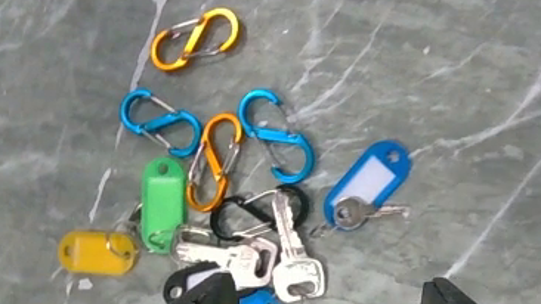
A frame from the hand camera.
Prompt: Ranking the objects by how close they appear to the image's bottom edge, closest first, does the orange S-clip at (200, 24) rank above the green key at (164, 176)?
Response: No.

Prompt: Would nudging the orange S-clip leftward in the camera's view give it more room from the blue tag at (385, 167)?
Response: Yes.

Prompt: If the orange S-clip were pushed straight toward the yellow key at (84, 250), which way would it move from the camera's view, right or left?
Response: Left.

Prompt: If a marble started at the blue tag at (385, 167) and rolled straight toward the right edge of the photo, would it cross the photo's centre line?
Response: No.

Prompt: If you read the photo like a line of English text, does the green key at (164, 176) come after or before the middle?
Response: Before.

Prompt: Scanning this photo from top to bottom, which of the yellow key at (84, 250) or the green key at (164, 176) do you reach last?
Response: The yellow key.

